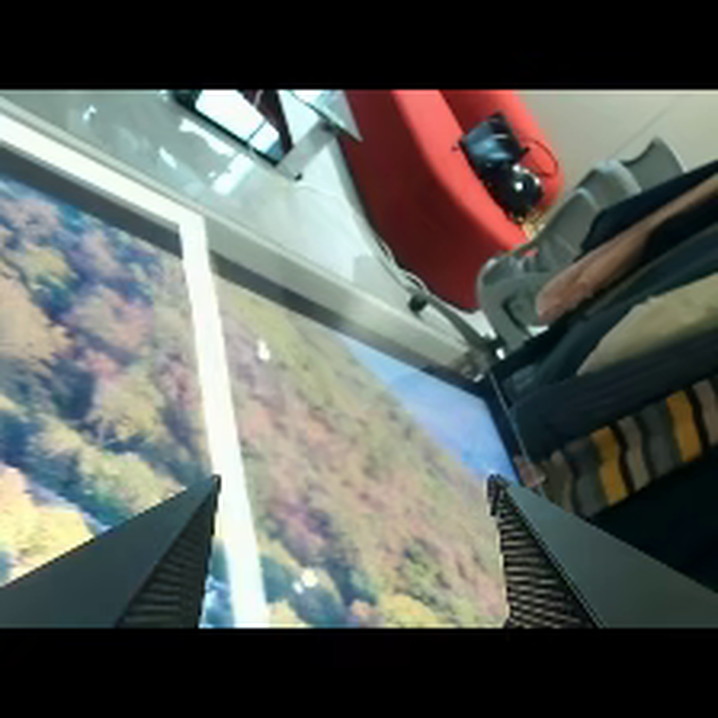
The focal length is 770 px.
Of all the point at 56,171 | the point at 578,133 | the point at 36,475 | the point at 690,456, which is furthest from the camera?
the point at 578,133

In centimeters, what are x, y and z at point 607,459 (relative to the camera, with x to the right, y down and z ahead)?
(44.3, 14.5, 125.2)

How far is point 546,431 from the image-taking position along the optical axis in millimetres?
1329

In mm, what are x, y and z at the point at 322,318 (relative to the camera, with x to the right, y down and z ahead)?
(-17, -70, 1028)

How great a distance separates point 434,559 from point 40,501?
46.1cm

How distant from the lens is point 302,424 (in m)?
0.834

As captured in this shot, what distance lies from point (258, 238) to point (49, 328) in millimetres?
404

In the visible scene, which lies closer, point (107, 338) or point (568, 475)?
point (107, 338)

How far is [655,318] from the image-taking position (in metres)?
1.336

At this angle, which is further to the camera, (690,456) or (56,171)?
(690,456)

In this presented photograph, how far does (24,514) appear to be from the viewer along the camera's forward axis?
1.708 feet

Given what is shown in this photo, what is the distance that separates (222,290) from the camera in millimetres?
889

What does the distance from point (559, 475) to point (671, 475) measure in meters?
0.179

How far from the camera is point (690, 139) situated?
4.692 m

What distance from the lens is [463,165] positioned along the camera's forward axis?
14.760 feet

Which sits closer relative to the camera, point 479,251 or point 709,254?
point 709,254

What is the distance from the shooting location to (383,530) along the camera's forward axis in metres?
0.816

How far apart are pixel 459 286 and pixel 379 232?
547mm

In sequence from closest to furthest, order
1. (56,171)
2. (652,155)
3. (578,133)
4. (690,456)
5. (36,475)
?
(36,475) → (56,171) → (690,456) → (652,155) → (578,133)

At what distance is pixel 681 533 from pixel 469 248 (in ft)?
10.138

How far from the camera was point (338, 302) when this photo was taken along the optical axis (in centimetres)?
112.3

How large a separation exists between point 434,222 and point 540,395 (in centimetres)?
278.7

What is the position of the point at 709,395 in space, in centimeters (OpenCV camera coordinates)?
(58.3, 3.8, 119.6)
